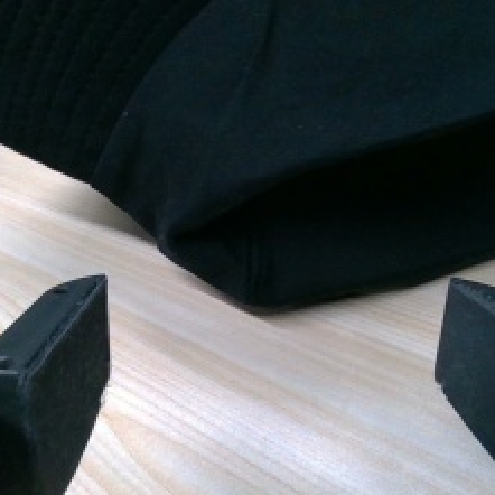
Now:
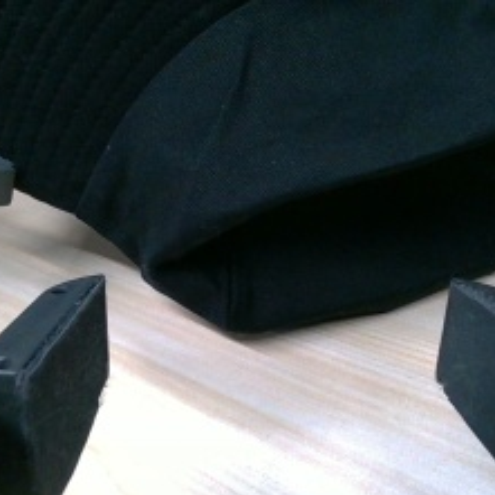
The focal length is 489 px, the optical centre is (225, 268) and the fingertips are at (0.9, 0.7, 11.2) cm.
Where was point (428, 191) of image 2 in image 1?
[459, 162]
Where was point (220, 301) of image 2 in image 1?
[240, 274]
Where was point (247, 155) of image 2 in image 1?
[272, 120]
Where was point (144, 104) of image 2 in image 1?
[163, 67]
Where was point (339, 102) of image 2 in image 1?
[370, 63]
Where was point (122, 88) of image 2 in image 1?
[141, 48]
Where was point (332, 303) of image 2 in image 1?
[355, 276]
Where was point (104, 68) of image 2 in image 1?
[123, 26]
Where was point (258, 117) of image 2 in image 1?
[284, 80]
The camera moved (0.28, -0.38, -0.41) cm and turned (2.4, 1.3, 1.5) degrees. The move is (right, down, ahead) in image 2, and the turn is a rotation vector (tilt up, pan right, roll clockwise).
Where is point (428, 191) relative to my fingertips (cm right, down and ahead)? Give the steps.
In image 1: (459, 162)
Lens distortion: small
Corrected for the turn = (459, 162) rotated by (-2.4, -1.3, -1.5) degrees = (441, 178)
Disparity in x = 441 - 428 = 13 px
Pixels from centre = 441 - 225 = 216 px
Depth = (focal length × move right - pixels from centre × move ahead) / disparity = (489 × 0.28 - 216 × (-0.41)) / 13 = (136.92 - (-88.56)) / 13 = 225.48 / 13 = 17.3 cm
Right of the camera = (x - centre x) × depth / focal length = (428 - 225) × 17.3 / 489 = 7.2 cm
Down from the camera = (y - centre y) × depth / focal length = (191 - 268) × 17.3 / 489 = -2.7 cm
From the fingertips = (right, down, depth) - fingertips = (7.2, -2.7, 17.3) - (0.9, 0.7, 11.2) = (6.3, -3.4, 6.1) cm
Between the fingers? no
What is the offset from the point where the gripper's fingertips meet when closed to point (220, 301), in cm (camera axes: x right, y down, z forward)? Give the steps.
In image 1: (240, 274)
Lens distortion: small
Corrected for the turn = (240, 274) rotated by (-2.4, -1.3, -1.5) degrees = (229, 294)
Disparity in x = 229 - 220 = 9 px, too small to triangulate
Depth ≈ 17.2 cm
Right of the camera = (x - centre x) × depth / focal length = (220 - 225) × 17.2 / 489 = -0.2 cm
Down from the camera = (y - centre y) × depth / focal length = (301 - 268) × 17.2 / 489 = 1.2 cm
From the fingertips = (right, down, depth) - fingertips = (-0.2, 1.2, 17.2) - (0.9, 0.7, 11.2) = (-1.1, 0.5, 6.0) cm
Between the fingers? no
